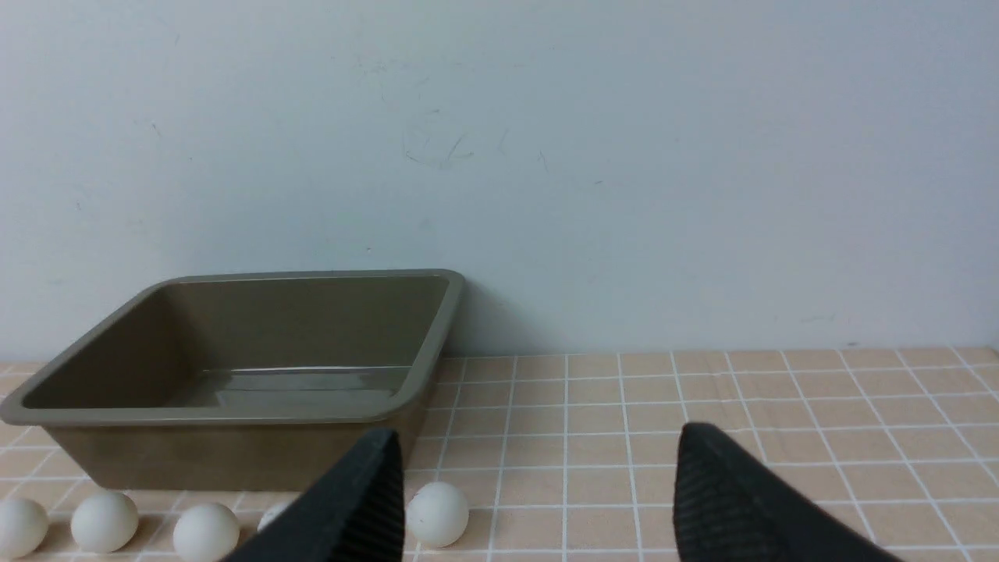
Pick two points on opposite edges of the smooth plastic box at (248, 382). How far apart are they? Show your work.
True size ≈ 30.9 cm
Endpoints: (20, 387), (432, 378)
Size in pixels = √((432 − 20)² + (387 − 378)²) = 412 px
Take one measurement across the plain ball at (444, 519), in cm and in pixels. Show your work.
True size ≈ 3.9 cm
Endpoints: (414, 496), (462, 532)
Size in pixels = √((462 − 414)² + (532 − 496)²) = 60 px
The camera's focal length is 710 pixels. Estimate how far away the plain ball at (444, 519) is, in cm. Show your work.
Distance = focal length × true size / size in pixels = 710 × 3.9 / 60 = 46.1 cm
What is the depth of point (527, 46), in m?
0.553
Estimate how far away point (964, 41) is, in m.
0.516
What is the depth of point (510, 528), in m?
0.473
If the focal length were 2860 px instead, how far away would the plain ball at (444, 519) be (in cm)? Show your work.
Distance = focal length × true size / size in pixels = 2860 × 3.9 / 60 = 185.9 cm
